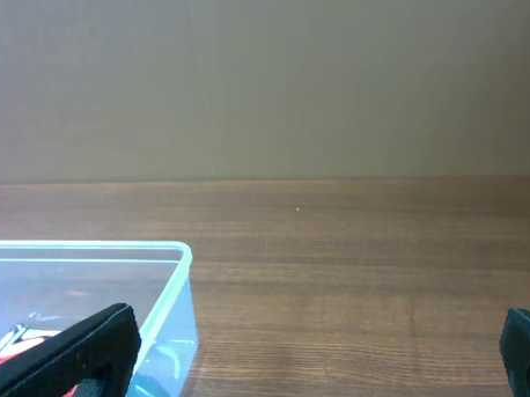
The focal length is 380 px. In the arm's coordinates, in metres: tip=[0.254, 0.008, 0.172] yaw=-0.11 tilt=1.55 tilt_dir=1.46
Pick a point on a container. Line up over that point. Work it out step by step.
Container: at (36, 282)
Spot straight below the gripper: below the picture
Offset right in the picture ≈ -0.248 m
Offset up in the picture ≈ 0.179 m
Picture right, in the arm's axes = (cos(yaw), sin(yaw)) = (cos(-0.11), sin(-0.11)) = (0.994, -0.110)
Picture up, in the arm's axes = (-sin(yaw), cos(yaw)) = (0.110, 0.994)
Move = offset right · picture right + offset up · picture up = -0.248 · (0.994, -0.110) + 0.179 · (0.110, 0.994) = (-0.227, 0.205) m
New position = tip + move = (0.254, 0.008) + (-0.227, 0.205) = (0.027, 0.213) m
Length of the move = √((-0.227)² + 0.205²) = 0.306 m
Lined up to begin with (within 0.02 m)? 0.306 ≥ 0.02, so no
